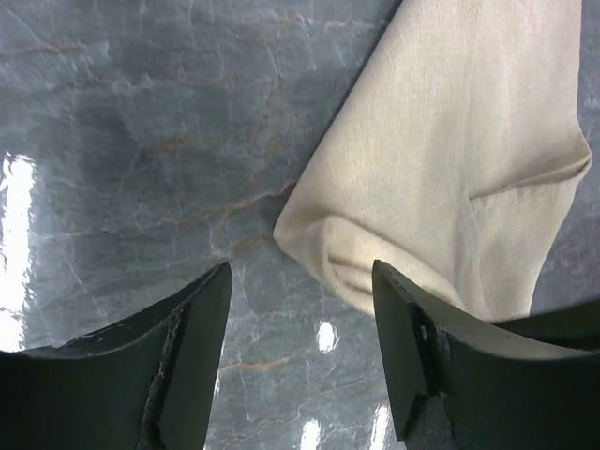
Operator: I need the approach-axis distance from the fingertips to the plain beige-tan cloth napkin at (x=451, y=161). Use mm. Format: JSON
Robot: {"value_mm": 109}
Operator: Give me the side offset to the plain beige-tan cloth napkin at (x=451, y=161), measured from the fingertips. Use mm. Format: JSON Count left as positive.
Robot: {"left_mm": -100}
